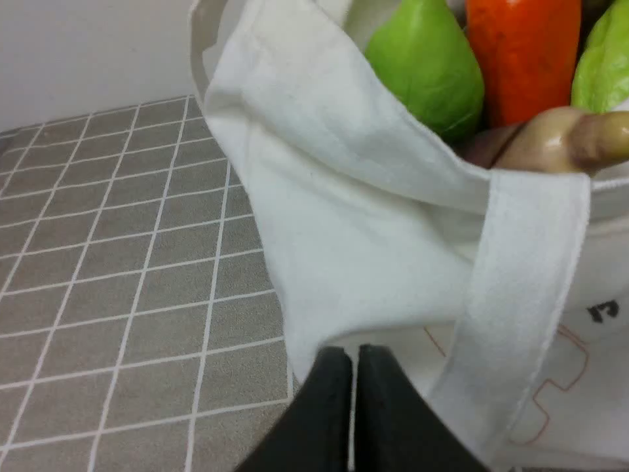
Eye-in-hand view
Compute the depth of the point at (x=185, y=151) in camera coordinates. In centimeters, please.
It's about 49.2 centimeters away.
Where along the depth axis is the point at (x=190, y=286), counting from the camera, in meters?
About 0.362 meters from the camera.
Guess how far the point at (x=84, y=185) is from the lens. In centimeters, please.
Estimated at 47.7 centimeters.
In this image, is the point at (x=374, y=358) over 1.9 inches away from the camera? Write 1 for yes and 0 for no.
1
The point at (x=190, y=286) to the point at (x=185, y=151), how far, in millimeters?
167 millimeters
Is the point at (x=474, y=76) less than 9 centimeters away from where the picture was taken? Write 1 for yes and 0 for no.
0
